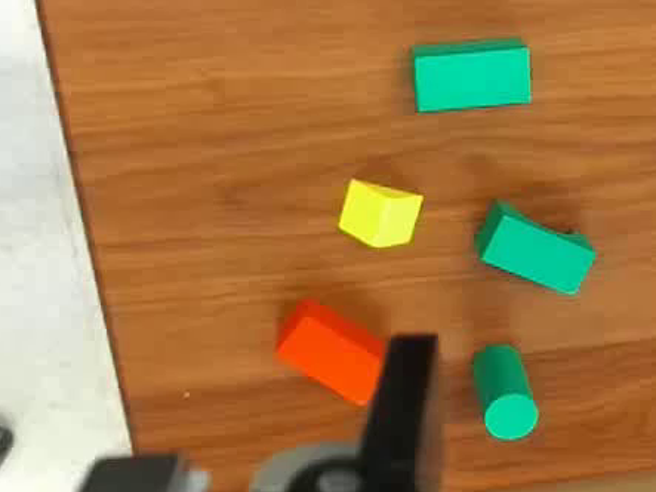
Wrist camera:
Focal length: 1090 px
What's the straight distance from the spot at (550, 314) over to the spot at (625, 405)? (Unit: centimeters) About 8.4 centimeters.
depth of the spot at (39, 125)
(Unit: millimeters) About 1504 millimeters.
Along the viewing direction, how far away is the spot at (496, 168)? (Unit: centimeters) About 61.4 centimeters.
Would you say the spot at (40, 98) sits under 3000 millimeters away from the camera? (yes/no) Yes.
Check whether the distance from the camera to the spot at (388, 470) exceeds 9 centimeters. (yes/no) Yes.
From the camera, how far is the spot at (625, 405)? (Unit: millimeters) About 670 millimeters.
